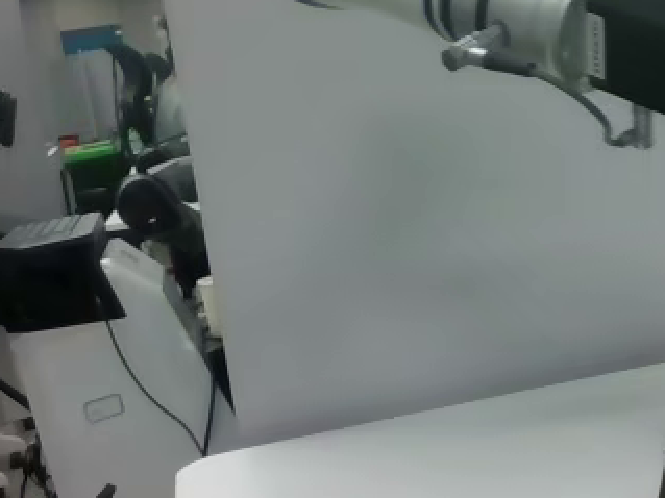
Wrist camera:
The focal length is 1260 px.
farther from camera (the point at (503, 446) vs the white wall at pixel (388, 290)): The white wall at pixel (388, 290).
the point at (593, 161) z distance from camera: 87 centimetres.
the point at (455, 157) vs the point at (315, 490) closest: The point at (315, 490).
